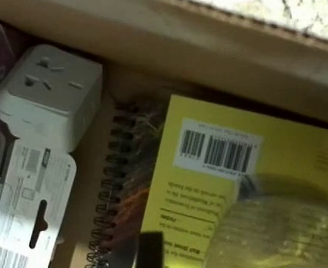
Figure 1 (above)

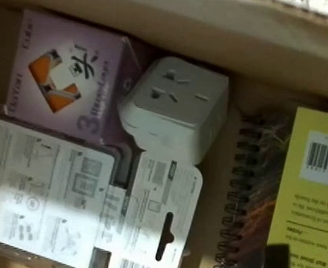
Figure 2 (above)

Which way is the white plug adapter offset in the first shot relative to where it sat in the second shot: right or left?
left
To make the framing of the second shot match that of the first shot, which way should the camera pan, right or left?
right
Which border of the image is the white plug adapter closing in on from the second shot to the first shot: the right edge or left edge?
left edge
